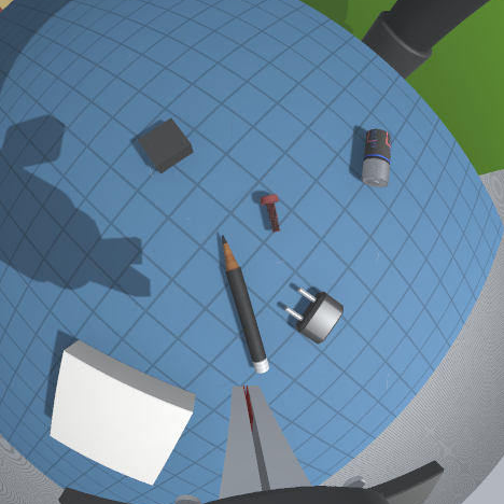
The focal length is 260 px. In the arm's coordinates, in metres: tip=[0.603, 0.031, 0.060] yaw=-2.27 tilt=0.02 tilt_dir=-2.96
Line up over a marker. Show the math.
Marker: at (245, 310)
Spot straight below the gripper: (232, 328)
Gap right in the image ≈ 0.009 m
Gap up in the image ≈ 0.019 m
Image right, in the arm's axes = (cos(yaw), sin(yaw)) = (cos(-2.27), sin(-2.27)) = (-0.644, -0.765)
Image up, in the arm's axes = (-sin(yaw), cos(yaw)) = (0.765, -0.644)
Move = gap right × image right + gap up × image up = 0.009 × (-0.644, -0.765) + 0.019 × (0.765, -0.644) = (0.009, -0.019) m
Target = tip + move = (0.603, 0.031) + (0.009, -0.019) = (0.612, 0.012) m
Length of the move = √(0.009² + (-0.019)²) = 0.021 m
Lined up before moving (within 0.02 m)? 0.021 ≥ 0.02, so no
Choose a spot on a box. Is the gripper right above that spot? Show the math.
Box: at (117, 413)
Spot straight below the gripper: (232, 328)
Gap right in the image ≈ -0.103 m
Gap up in the image ≈ -0.072 m
Image right, in the arm's axes = (cos(yaw), sin(yaw)) = (cos(-2.27), sin(-2.27)) = (-0.644, -0.765)
Image up, in the arm's axes = (-sin(yaw), cos(yaw)) = (0.765, -0.644)
Move = gap right × image right + gap up × image up = -0.103 × (-0.644, -0.765) + (-0.072) × (0.765, -0.644) = (0.011, 0.125) m
Target = tip + move = (0.603, 0.031) + (0.011, 0.125) = (0.614, 0.156) m
Length of the move = √(0.011² + 0.125²) = 0.125 m
Lined up (within 0.02 m)? 0.125 ≥ 0.02, so no
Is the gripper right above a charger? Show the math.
Charger: at (318, 316)
Spot straight below the gripper: (232, 328)
Gap right in the image ≈ 0.069 m
Gap up in the image ≈ 0.012 m
Image right, in the arm's axes = (cos(yaw), sin(yaw)) = (cos(-2.27), sin(-2.27)) = (-0.644, -0.765)
Image up, in the arm's axes = (-sin(yaw), cos(yaw)) = (0.765, -0.644)
Move = gap right × image right + gap up × image up = 0.069 × (-0.644, -0.765) + 0.012 × (0.765, -0.644) = (-0.035, -0.061) m
Target = tip + move = (0.603, 0.031) + (-0.035, -0.061) = (0.568, -0.030) m
Length of the move = √((-0.035)² + (-0.061)²) = 0.070 m
Lined up (within 0.02 m)? 0.070 ≥ 0.02, so no
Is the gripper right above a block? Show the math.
Block: at (166, 145)
Spot straight below the gripper: (232, 328)
Gap right in the image ≈ -0.051 m
Gap up in the image ≈ 0.152 m
Image right, in the arm's axes = (cos(yaw), sin(yaw)) = (cos(-2.27), sin(-2.27)) = (-0.644, -0.765)
Image up, in the arm's axes = (-sin(yaw), cos(yaw)) = (0.765, -0.644)
Move = gap right × image right + gap up × image up = -0.051 × (-0.644, -0.765) + 0.152 × (0.765, -0.644) = (0.149, -0.059) m
Target = tip + move = (0.603, 0.031) + (0.149, -0.059) = (0.752, -0.028) m
Length of the move = √(0.149² + (-0.059)²) = 0.160 m
Lined up (within 0.02 m)? 0.160 ≥ 0.02, so no
